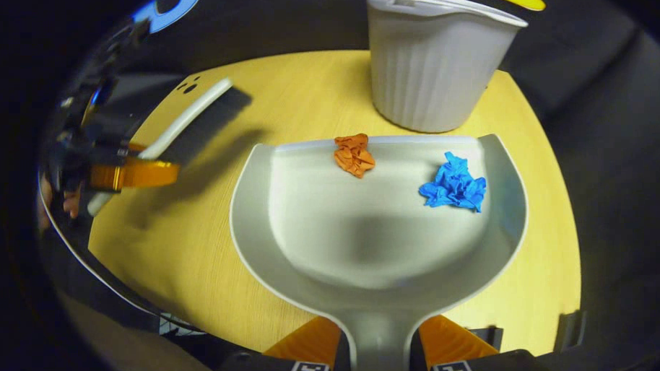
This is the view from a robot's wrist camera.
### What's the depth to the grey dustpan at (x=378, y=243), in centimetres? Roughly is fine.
Roughly 16 cm

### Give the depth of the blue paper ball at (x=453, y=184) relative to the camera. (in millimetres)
Roughly 155 mm

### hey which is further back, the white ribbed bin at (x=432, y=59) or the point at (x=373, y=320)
The white ribbed bin at (x=432, y=59)

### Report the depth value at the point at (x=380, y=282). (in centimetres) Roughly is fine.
Roughly 14 cm

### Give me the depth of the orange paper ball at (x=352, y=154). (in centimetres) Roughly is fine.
Roughly 18 cm

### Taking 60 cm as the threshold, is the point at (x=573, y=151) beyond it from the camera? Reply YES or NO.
NO

